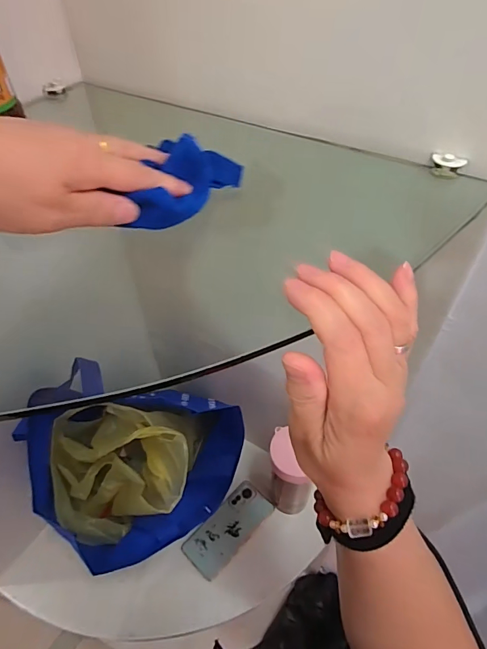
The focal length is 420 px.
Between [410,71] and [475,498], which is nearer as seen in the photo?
[410,71]

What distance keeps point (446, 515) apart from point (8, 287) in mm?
662

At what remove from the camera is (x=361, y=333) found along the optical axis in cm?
20.4

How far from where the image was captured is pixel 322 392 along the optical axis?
0.684ft

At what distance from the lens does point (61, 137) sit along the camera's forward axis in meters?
0.213

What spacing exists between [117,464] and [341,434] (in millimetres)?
474

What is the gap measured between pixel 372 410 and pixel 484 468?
0.445m

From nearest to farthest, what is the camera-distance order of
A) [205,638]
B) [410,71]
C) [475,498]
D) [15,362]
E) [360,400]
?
[360,400], [410,71], [15,362], [475,498], [205,638]

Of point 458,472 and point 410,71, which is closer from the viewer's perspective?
point 410,71

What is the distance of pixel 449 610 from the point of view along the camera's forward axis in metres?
0.305

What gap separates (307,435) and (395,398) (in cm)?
5.0

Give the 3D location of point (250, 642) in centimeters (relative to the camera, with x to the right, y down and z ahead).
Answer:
(1.8, 86.0, 110.3)

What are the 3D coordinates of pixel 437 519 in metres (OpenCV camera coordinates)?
(0.291, 0.294, 0.620)

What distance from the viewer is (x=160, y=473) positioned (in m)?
0.542

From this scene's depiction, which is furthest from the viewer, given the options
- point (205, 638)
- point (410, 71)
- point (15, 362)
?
point (205, 638)

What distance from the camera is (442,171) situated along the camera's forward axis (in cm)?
31.9

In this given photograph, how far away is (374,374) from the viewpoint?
207 millimetres

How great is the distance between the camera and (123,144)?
258 millimetres

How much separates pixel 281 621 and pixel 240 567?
1.719 ft

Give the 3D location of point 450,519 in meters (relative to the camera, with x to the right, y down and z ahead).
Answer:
(0.303, 0.286, 0.606)

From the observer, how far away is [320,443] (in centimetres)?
21.8

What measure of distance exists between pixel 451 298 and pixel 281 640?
101.7 centimetres

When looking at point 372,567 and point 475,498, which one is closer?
point 372,567
